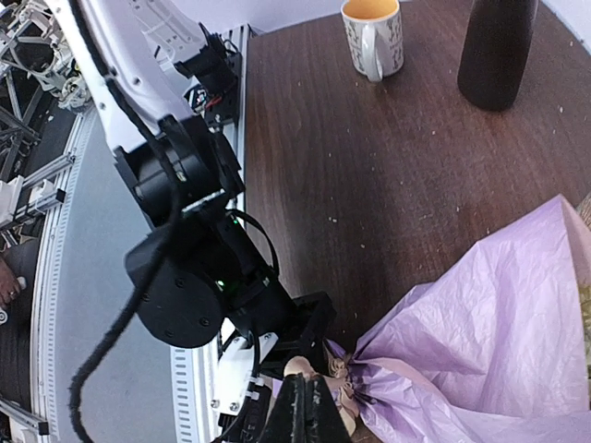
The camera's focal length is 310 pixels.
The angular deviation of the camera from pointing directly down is 27 deg.
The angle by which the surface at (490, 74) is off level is 89 deg.
